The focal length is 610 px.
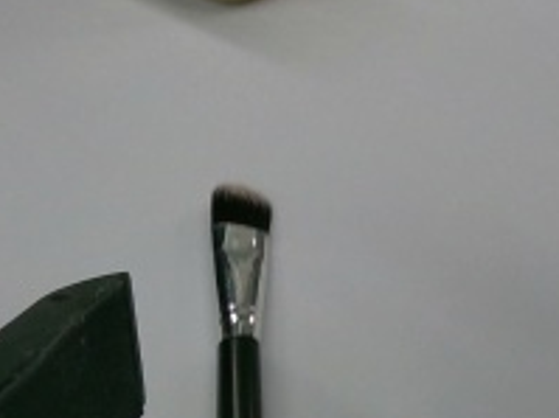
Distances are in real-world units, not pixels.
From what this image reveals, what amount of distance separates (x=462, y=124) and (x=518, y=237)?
6.5cm

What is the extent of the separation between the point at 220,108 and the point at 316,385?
13.9 cm

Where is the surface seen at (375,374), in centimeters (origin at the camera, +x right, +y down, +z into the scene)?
(2.7, 4.7, 16.9)

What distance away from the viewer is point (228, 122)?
25.9 centimetres

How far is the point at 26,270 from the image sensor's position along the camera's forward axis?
0.686ft

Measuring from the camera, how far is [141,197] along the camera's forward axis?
0.755ft

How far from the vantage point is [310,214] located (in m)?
0.217

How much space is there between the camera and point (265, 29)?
31.2 centimetres

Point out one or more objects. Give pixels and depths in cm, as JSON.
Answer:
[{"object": "black-handled brush", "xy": [242, 385], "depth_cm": 16.4}]

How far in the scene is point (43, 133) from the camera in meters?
0.261

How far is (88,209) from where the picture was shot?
227 millimetres

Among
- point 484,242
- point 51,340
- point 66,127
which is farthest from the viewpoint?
point 66,127

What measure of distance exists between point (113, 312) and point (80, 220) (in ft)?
0.480

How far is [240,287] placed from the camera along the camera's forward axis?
0.628ft

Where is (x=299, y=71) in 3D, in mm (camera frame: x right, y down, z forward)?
(10, -62, 284)

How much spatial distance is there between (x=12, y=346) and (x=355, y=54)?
0.801 feet

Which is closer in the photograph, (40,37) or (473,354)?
(473,354)

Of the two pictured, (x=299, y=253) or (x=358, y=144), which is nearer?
(x=299, y=253)
